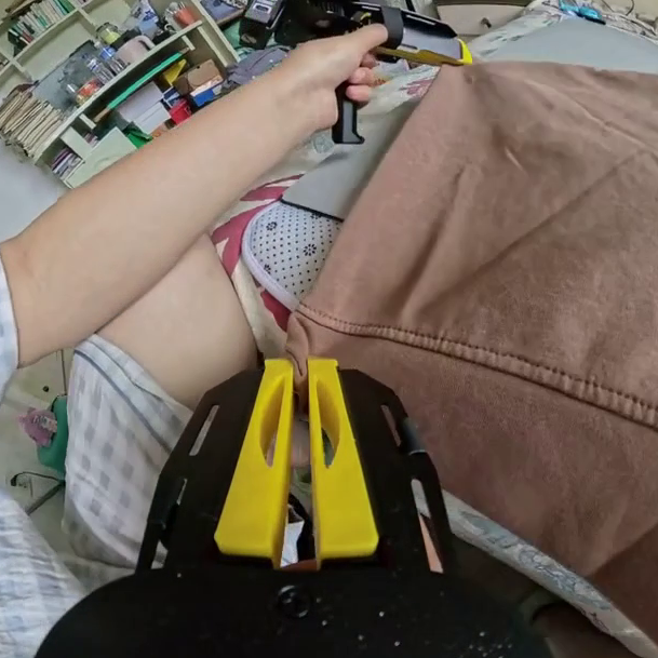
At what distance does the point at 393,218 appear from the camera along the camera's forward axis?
0.22 metres

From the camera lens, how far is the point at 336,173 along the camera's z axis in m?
0.28

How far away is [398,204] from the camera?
219 millimetres

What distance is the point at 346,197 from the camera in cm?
25.4

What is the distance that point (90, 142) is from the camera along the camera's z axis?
53.10 inches

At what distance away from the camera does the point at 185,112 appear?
6.085ft

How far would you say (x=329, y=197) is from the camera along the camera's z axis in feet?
0.86
